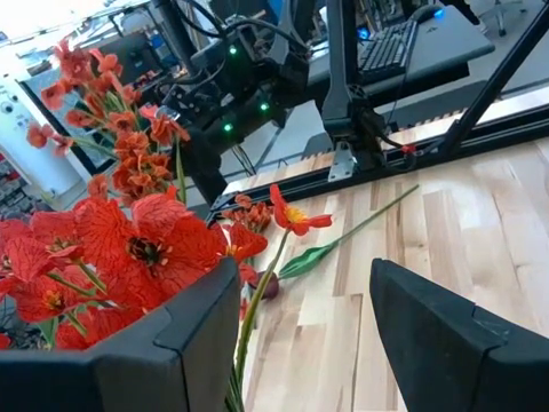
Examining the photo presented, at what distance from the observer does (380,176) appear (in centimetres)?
69.4

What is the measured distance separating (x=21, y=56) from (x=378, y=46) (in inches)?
202.51

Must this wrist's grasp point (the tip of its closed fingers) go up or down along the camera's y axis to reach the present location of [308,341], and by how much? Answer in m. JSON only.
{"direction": "down", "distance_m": 0.149}

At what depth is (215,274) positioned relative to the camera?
93 mm

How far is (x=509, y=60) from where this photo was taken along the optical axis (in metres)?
0.536

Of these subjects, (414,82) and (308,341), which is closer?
(308,341)

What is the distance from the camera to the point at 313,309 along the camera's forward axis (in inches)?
19.67

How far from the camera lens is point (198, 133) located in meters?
0.481

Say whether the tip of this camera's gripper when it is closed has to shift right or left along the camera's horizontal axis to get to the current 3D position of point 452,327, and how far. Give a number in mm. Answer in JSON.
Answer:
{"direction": "right", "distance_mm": 22}

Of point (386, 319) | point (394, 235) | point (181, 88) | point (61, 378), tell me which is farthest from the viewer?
point (394, 235)

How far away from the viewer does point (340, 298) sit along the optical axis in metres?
0.496

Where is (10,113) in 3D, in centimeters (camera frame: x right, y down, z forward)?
(-350.5, -122.4, 487.3)

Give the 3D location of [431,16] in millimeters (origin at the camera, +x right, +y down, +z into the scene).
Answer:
(525, -632, 1234)

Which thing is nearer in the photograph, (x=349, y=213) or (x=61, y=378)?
(x=61, y=378)

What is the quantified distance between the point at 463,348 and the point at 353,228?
0.553 m

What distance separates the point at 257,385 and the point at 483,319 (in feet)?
1.385

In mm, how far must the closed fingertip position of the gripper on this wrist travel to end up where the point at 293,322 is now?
412

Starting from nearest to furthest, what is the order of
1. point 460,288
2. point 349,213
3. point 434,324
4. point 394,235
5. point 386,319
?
1. point 434,324
2. point 386,319
3. point 460,288
4. point 394,235
5. point 349,213

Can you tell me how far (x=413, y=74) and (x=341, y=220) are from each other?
47.4 centimetres

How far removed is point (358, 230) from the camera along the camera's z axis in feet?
1.962

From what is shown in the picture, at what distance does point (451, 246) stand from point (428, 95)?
559 millimetres

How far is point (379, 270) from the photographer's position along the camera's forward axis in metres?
0.101

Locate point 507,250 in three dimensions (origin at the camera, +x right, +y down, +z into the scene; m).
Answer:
(0.279, 0.053, 0.441)

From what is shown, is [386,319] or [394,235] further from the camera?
[394,235]

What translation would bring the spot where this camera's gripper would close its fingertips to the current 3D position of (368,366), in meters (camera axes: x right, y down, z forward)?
(0.092, 0.153, 0.288)

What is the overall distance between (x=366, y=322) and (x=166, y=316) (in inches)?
16.38

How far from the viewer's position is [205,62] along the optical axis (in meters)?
0.477
